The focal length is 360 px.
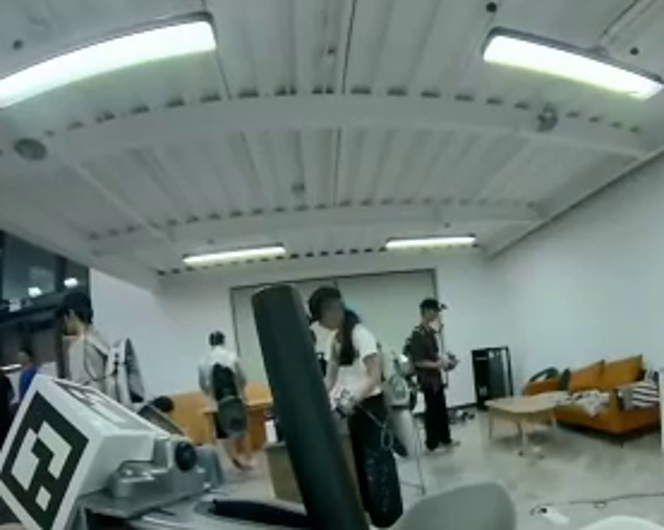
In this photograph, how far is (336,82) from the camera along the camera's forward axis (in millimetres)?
2390

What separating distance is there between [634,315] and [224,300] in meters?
5.427

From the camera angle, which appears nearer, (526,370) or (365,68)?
(365,68)

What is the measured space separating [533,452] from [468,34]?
3.290m

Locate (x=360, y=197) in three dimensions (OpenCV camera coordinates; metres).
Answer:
(0.299, -0.743, 4.176)

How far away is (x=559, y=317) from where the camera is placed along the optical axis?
4023mm

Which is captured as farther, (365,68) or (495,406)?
(495,406)

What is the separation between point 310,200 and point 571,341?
3526mm

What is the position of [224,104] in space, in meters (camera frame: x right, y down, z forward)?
(-0.720, -1.041, 2.484)

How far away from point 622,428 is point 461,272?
3423 millimetres

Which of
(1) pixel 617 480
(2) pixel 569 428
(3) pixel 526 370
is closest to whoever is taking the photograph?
(1) pixel 617 480

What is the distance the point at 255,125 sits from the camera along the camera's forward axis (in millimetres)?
2468

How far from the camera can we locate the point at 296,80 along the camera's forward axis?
2.377 metres

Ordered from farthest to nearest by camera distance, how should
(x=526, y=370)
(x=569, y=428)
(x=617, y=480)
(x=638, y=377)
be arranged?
(x=526, y=370), (x=569, y=428), (x=638, y=377), (x=617, y=480)

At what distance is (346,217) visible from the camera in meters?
4.331

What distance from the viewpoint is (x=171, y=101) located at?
8.031 ft

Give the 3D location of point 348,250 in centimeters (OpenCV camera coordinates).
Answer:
(23.3, -21.0, 543.4)

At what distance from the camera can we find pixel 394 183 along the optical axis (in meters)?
3.865

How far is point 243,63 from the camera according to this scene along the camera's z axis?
221.2 cm

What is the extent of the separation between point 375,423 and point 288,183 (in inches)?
100.10

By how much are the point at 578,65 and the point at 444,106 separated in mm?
986

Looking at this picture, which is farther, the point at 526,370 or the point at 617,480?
the point at 526,370

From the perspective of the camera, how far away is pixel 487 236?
16.825 feet
